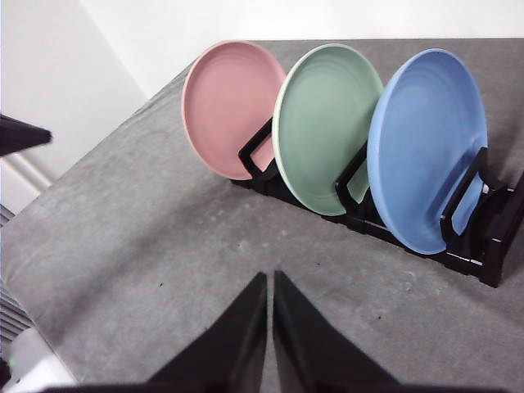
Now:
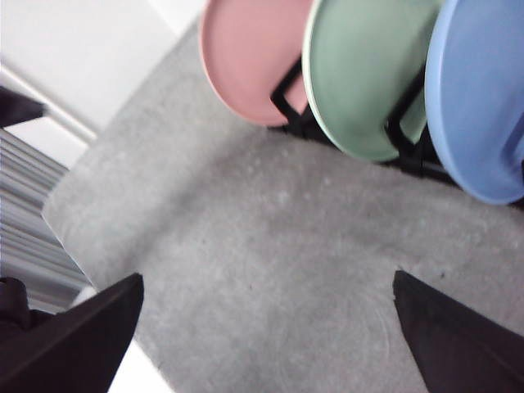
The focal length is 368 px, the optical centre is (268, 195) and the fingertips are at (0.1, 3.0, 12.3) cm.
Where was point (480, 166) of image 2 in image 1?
[410, 222]
